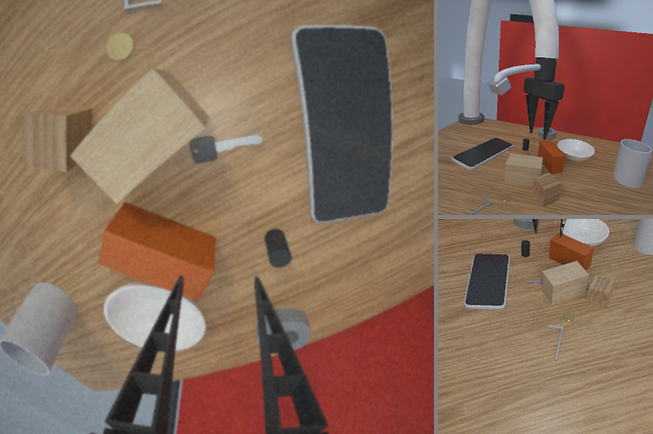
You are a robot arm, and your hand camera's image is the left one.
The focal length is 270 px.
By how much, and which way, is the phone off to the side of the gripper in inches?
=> right 3.4
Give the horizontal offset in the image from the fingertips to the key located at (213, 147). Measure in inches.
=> left 0.2
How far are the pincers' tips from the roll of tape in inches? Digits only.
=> 5.2
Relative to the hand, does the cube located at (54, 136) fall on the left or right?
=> left
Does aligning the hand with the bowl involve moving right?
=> no
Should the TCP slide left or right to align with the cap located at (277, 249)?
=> right
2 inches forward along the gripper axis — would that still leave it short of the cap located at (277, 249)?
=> no
